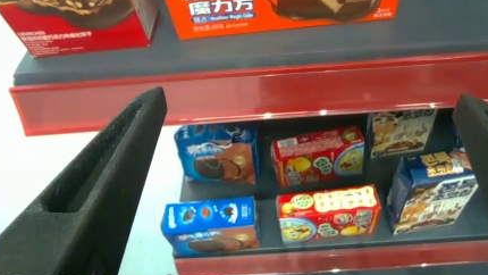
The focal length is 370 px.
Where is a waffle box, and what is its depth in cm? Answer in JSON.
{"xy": [329, 213], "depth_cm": 51.1}
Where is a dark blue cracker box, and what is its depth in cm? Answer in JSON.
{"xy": [210, 226], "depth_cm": 50.1}
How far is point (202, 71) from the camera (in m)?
0.263
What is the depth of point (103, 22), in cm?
25.7
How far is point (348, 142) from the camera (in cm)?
57.0
